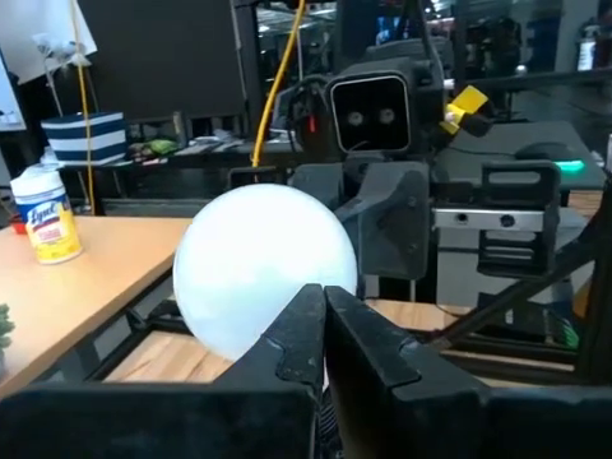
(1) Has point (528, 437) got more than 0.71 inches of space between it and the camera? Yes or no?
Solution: yes
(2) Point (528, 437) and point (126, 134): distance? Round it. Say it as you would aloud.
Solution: one hundred two inches
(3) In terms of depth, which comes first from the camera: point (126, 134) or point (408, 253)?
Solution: point (408, 253)
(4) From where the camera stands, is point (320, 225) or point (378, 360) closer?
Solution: point (378, 360)
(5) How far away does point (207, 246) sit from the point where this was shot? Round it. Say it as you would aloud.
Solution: five inches
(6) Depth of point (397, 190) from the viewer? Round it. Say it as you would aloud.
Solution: eight inches
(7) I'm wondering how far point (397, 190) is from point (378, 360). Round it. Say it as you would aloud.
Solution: six inches
